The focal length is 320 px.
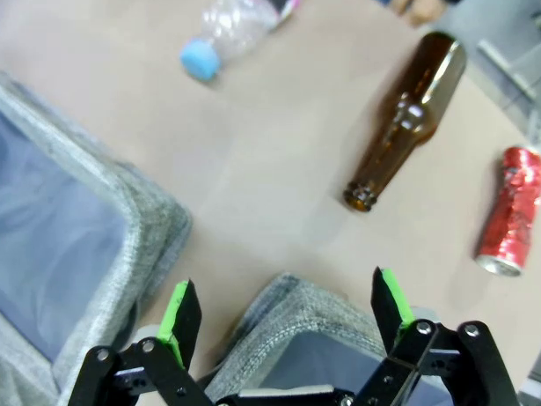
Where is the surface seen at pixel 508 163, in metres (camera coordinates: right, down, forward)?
(0.259, -0.044, 0.279)

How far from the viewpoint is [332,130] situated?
0.262 meters

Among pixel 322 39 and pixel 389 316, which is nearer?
pixel 389 316

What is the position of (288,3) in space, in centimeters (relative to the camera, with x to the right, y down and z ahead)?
(1.7, -19.0, 26.5)

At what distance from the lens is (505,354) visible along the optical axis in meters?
0.263

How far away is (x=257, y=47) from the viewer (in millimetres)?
260

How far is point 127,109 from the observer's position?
0.245 meters

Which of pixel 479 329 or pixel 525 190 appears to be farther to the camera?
pixel 525 190

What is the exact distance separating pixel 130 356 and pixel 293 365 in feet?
0.589

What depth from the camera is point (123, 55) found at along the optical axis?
247 millimetres

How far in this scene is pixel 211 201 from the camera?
0.247 metres

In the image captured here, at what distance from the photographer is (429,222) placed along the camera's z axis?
0.268 meters

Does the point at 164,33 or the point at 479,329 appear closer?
the point at 479,329

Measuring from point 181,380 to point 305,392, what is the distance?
0.111 feet

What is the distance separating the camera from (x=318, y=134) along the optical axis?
0.261 m

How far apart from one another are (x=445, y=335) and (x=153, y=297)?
20.9 cm

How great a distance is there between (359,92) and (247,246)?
0.166 meters
